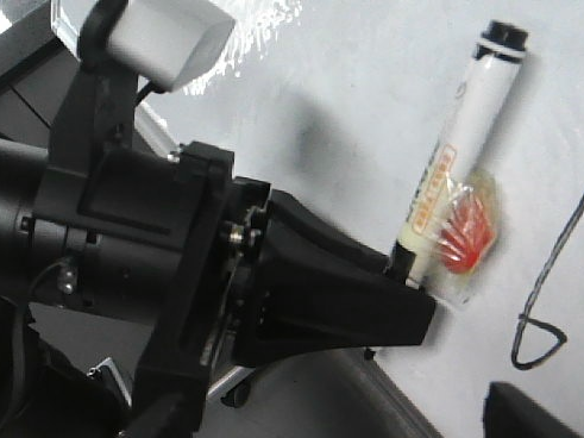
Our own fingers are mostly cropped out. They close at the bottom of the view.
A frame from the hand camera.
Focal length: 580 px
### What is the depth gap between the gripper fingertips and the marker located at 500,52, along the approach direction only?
4.3 in

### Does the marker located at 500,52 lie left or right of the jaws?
right

